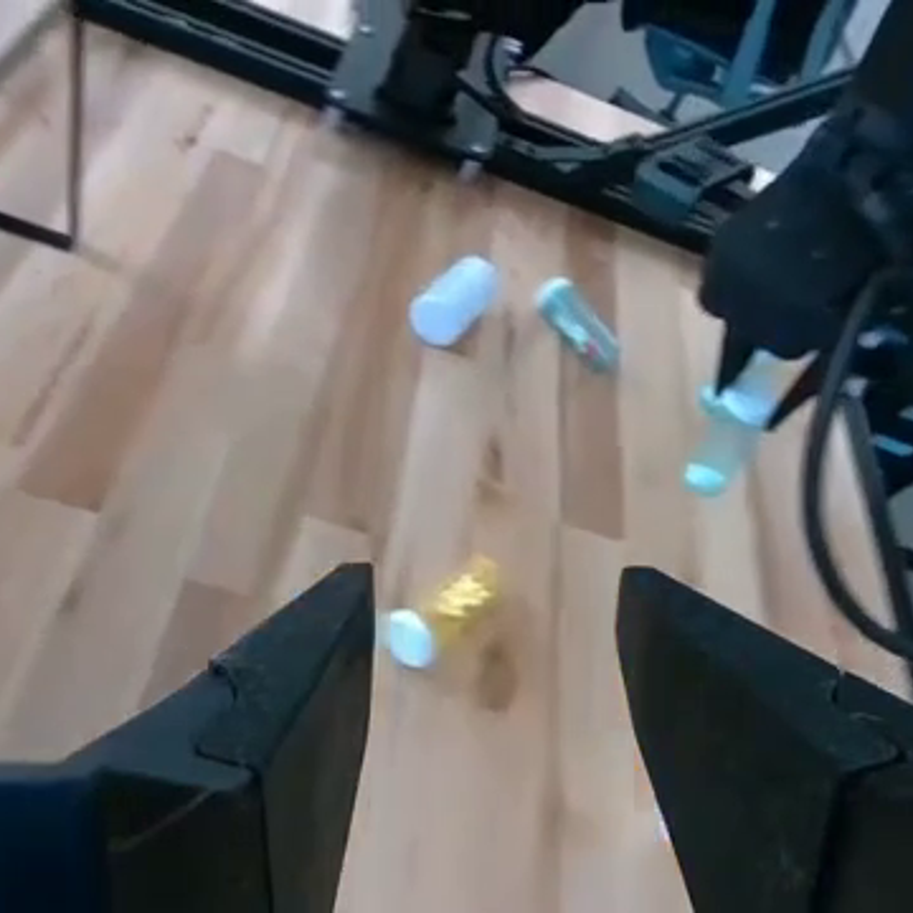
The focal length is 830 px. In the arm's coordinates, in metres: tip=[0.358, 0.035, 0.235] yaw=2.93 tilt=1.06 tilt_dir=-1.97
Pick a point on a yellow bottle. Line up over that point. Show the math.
Yellow bottle: pixel (445, 609)
Where the gripper would land: below the picture
Gap right in the picture ≈ 0.071 m
Gap up in the picture ≈ 0.136 m
Picture right, in the arm's axes = (cos(yaw), sin(yaw)) = (cos(2.93), sin(2.93)) = (-0.978, 0.210)
Picture up, in the arm's axes = (-sin(yaw), cos(yaw)) = (-0.210, -0.978)
Move = gap right × picture right + gap up × picture up = 0.071 × (-0.978, 0.210) + 0.136 × (-0.210, -0.978) = (-0.098, -0.118) m
New position = tip + move = (0.358, 0.035) + (-0.098, -0.118) = (0.260, -0.083) m
Length of the move = √((-0.098)² + (-0.118)²) = 0.153 m
Lined up already (within 0.02 m)? 0.153 ≥ 0.02, so no
